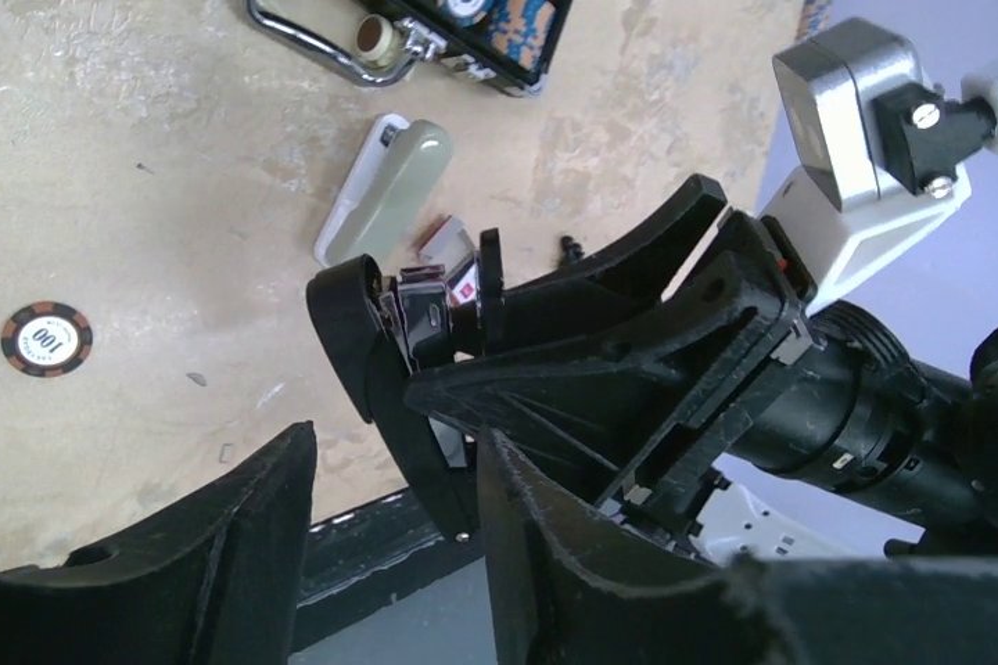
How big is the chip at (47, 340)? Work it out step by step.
Actual span: about 3.9 cm
Endpoints: (47, 302), (47, 377)
Span in pixels = 377 - 302 = 75 px
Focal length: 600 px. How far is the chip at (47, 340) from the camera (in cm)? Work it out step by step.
Distance = focal length * actual span / span in pixels = 600 * 3.9 / 75 = 31.2 cm
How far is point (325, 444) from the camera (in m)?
0.435
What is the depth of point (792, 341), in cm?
15.9
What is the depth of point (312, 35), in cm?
32.3
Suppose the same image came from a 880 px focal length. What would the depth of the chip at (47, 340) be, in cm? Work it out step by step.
Distance = focal length * actual span / span in pixels = 880 * 3.9 / 75 = 45.8 cm
